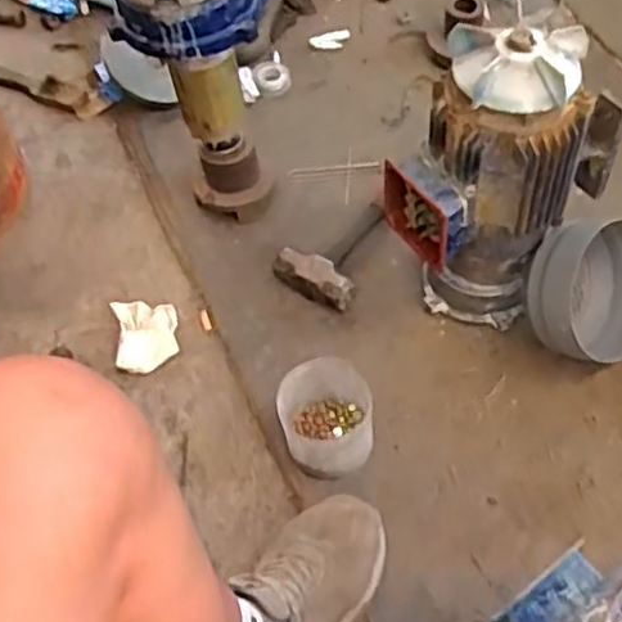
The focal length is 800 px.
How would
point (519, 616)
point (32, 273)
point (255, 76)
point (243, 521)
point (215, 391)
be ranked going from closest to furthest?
point (519, 616) < point (243, 521) < point (215, 391) < point (32, 273) < point (255, 76)

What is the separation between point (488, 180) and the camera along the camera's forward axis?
34.00 inches

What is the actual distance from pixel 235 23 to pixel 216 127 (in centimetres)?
17.5

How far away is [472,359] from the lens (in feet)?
3.459

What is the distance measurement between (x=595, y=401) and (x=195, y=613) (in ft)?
2.099

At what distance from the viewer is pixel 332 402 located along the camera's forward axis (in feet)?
3.317

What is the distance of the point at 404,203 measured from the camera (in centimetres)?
93.7

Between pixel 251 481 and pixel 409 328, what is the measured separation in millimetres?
297

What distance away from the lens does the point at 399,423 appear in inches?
40.09

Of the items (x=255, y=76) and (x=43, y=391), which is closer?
(x=43, y=391)

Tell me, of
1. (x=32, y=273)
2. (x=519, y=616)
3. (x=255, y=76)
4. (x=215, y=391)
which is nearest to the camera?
(x=519, y=616)

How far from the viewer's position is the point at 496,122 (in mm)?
815

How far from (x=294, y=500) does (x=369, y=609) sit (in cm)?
16.3

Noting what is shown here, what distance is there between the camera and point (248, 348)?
3.608 ft

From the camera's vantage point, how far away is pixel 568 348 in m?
0.947

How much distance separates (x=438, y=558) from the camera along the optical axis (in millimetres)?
909

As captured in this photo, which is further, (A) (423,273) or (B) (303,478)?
(A) (423,273)

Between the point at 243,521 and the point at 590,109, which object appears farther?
the point at 243,521

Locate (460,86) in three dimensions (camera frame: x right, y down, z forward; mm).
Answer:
(157, -230, 832)

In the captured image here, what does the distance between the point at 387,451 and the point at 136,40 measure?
569 millimetres

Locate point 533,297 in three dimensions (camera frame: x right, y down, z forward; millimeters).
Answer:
(279, -15, 981)

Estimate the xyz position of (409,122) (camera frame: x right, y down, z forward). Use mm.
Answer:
(164, -304, 1316)

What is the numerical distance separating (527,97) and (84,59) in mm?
966
